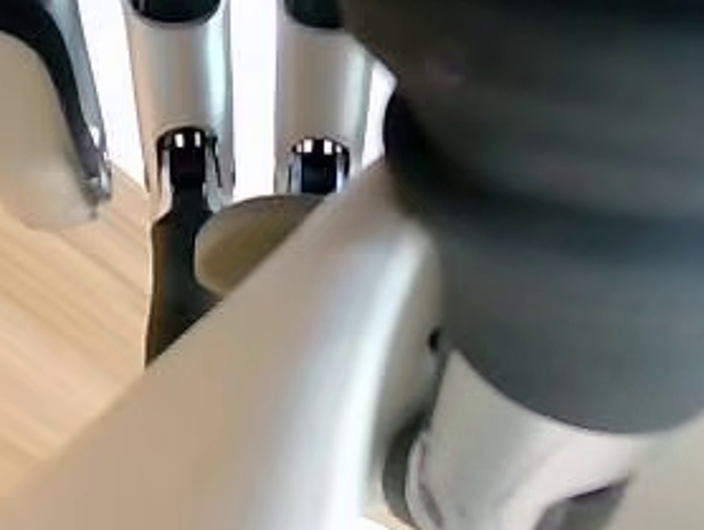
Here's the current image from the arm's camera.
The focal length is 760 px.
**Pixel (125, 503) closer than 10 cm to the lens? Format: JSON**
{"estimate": true}

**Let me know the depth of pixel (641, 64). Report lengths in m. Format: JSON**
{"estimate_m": 0.055}

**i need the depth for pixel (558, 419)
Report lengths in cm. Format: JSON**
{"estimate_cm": 7.1}

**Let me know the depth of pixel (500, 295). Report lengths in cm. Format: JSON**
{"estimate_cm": 6.6}

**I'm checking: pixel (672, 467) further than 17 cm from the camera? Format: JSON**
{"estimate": false}

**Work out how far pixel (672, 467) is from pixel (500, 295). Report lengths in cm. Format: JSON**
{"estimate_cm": 4.9}

